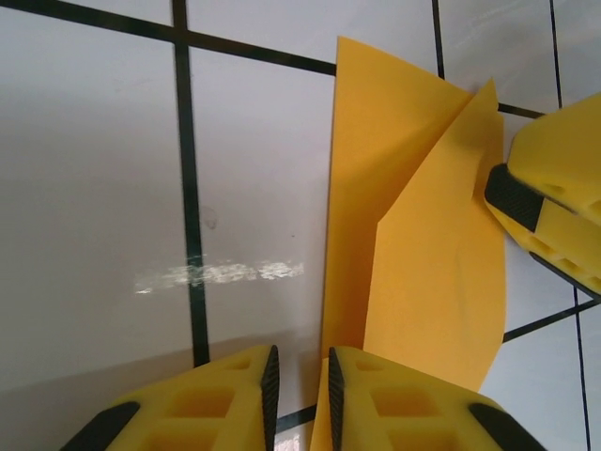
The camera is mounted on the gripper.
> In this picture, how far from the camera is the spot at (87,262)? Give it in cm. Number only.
7.6
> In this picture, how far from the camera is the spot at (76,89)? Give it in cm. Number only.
7.7
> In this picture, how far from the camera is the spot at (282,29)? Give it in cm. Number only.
10.5
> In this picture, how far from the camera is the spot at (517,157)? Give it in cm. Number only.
10.6
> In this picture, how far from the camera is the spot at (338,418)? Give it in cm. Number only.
7.7
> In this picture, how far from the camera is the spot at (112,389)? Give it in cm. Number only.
7.8
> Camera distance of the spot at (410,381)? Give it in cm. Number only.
7.2
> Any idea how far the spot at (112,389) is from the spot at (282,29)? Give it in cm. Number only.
10.1
